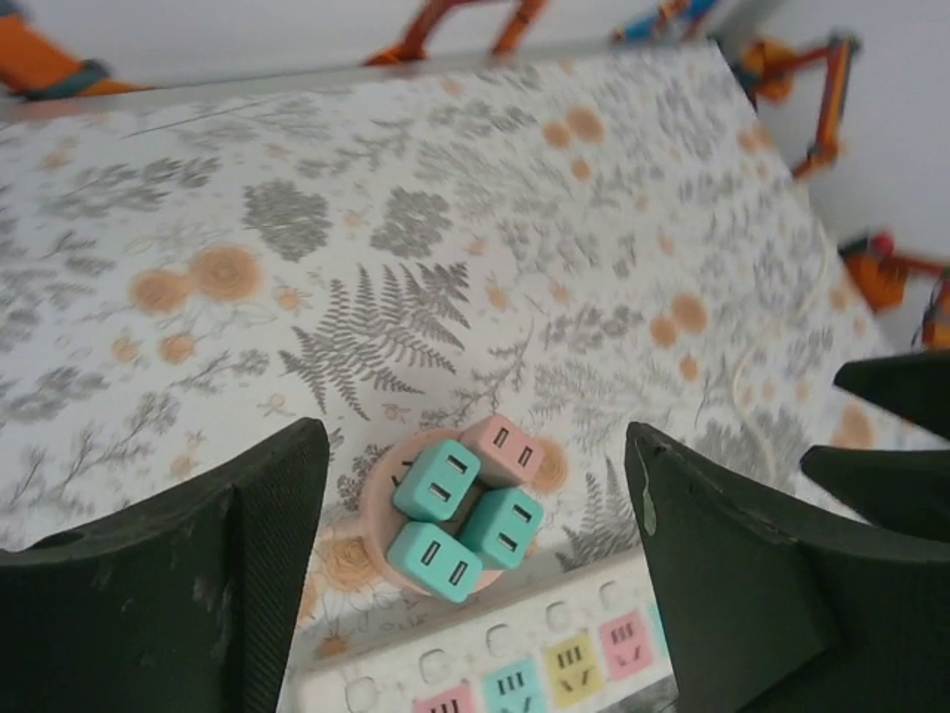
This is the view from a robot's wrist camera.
Question: Rotate this picture by 180°. Which side is the white power strip at (575,645) on relative to the teal plug at (423,553), right or left?
Answer: Left

Question: If this photo were mirrored left-to-right, would the white power strip at (575,645) then appear to the right of the teal plug at (423,553)?
Answer: No

Question: If y grows downward from the top of the photo, does the round pink socket at (380,520) have a smaller y than the white power strip at (575,645)?
Answer: Yes

